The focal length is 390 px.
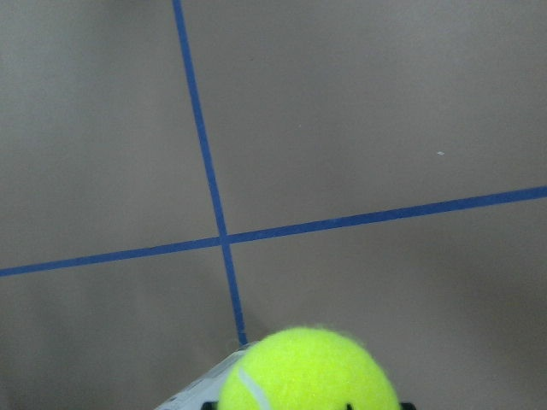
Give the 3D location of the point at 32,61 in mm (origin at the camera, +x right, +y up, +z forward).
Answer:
(-308, 181, 500)

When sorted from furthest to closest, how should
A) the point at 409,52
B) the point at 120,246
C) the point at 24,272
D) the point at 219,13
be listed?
the point at 24,272
the point at 120,246
the point at 219,13
the point at 409,52

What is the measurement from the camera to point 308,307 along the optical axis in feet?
1.35

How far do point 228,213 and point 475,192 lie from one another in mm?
246

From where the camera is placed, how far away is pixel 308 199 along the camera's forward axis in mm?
406

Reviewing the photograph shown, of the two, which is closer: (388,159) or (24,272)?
(388,159)

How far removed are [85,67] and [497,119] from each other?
45.6 centimetres

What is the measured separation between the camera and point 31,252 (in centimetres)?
51.7

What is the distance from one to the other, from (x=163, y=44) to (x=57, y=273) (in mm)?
316

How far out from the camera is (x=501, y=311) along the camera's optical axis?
1.180ft

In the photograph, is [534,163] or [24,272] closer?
[534,163]

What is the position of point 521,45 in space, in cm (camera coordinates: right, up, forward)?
(21.8, 13.9, 34.5)

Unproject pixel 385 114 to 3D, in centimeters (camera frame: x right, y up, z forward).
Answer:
(10.8, 8.6, 38.0)

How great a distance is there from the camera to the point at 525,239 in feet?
1.15

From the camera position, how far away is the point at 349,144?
39.1 centimetres

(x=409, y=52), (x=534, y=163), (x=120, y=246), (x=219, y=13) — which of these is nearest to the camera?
(x=534, y=163)

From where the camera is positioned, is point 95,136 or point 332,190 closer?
point 332,190

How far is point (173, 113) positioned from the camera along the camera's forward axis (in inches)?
17.54

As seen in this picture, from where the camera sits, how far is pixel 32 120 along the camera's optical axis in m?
0.51

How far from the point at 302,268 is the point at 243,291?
0.07 meters

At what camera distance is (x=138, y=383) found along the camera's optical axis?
1.569 feet

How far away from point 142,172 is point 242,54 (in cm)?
17.7

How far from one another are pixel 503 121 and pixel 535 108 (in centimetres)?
2.7
